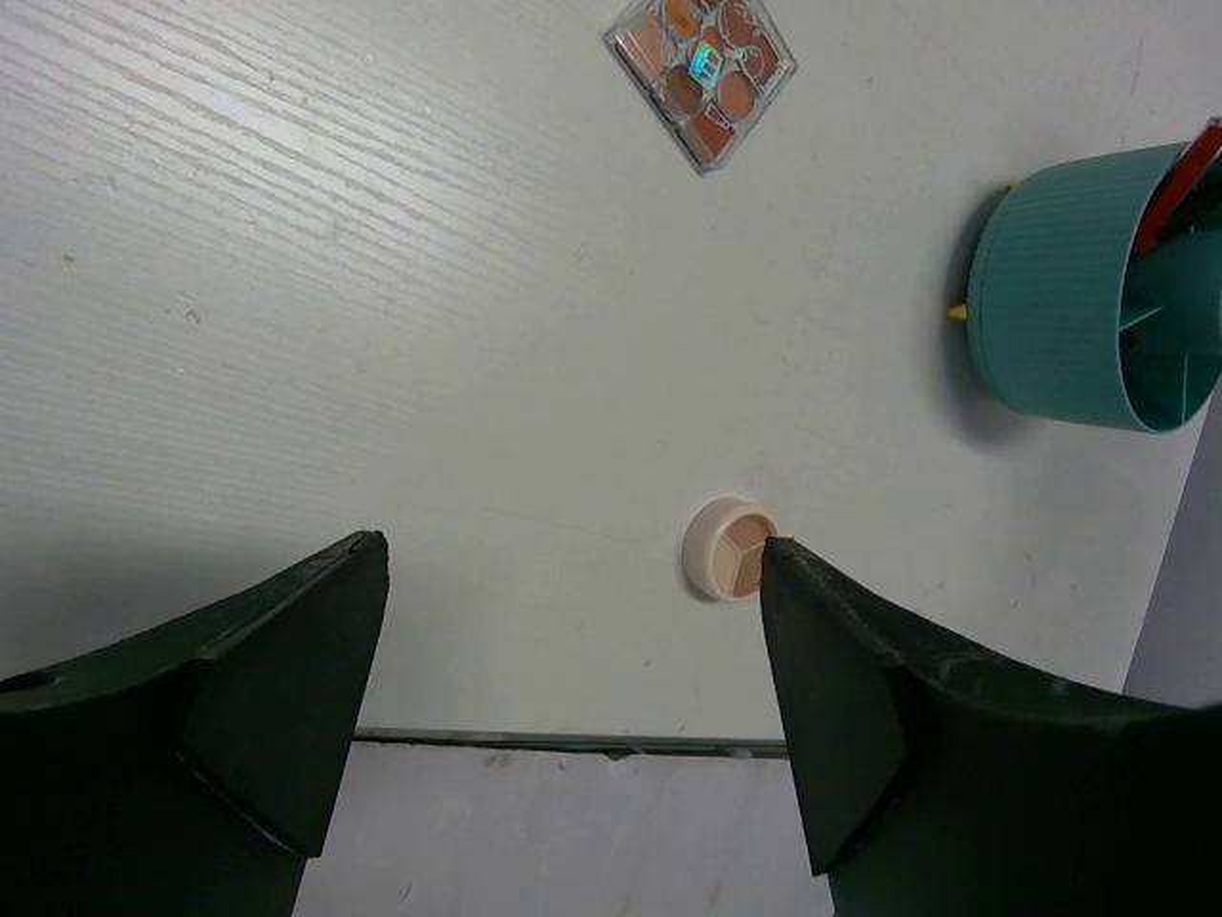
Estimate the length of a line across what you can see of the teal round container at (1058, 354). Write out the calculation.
Physical size ≈ 14.0 cm
Edges: (1062, 165), (1107, 425)
Size in pixels = sqrt((1107 - 1062)^2 + (425 - 165)^2) = 264 px
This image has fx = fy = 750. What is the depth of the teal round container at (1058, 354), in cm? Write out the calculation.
Distance from the camera = focal length * physical size / size in pixels = 750 * 14.0 / 264 = 39.8 cm
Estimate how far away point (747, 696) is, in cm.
39.9
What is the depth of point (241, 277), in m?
0.238
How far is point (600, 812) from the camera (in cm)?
35.3
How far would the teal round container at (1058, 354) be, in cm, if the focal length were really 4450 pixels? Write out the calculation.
Distance from the camera = focal length * physical size / size in pixels = 4450 * 14.0 / 264 = 236.0 cm
